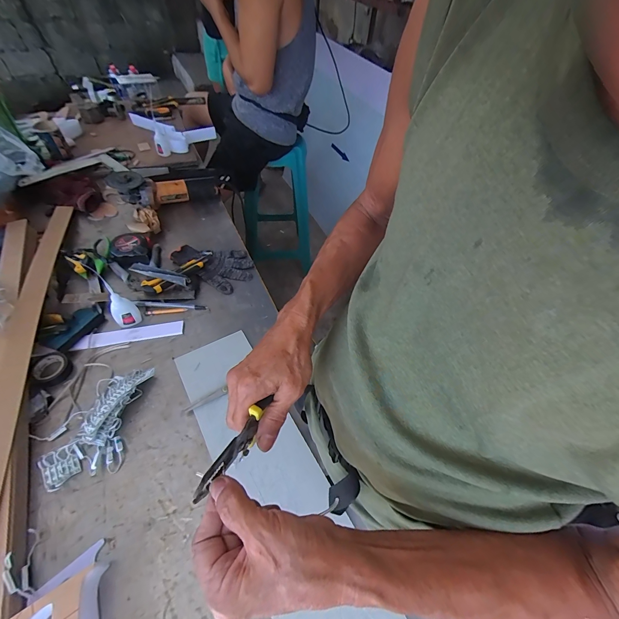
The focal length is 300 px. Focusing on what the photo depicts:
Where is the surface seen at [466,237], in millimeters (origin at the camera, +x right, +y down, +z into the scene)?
(101, -46, 191)

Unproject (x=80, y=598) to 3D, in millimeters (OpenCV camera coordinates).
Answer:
(-255, 322, 331)

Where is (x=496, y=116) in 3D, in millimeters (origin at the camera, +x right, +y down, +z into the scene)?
(105, -108, 166)

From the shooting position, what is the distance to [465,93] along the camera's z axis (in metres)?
0.192

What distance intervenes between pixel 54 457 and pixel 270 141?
113.0 centimetres

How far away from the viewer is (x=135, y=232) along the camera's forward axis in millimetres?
733

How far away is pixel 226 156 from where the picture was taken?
108.4 centimetres

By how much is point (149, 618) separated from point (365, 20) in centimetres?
285.4

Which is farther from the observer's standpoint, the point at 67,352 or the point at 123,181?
the point at 123,181

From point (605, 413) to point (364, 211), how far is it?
0.327 m

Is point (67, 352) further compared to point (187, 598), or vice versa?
point (67, 352)

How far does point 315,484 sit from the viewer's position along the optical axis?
45.4cm

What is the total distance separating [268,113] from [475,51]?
43.91 inches

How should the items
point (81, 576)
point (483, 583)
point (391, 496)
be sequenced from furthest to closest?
point (81, 576) → point (391, 496) → point (483, 583)

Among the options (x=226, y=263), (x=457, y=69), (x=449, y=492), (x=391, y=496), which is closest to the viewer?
(x=457, y=69)

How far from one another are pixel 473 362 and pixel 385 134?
0.250 metres

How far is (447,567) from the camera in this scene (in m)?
0.225

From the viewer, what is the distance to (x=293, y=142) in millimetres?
1255

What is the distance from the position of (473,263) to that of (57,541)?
23.28 inches

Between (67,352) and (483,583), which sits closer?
(483,583)

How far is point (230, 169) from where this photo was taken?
1.008m

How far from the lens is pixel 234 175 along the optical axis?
1079 mm

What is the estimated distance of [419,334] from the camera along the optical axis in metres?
0.255
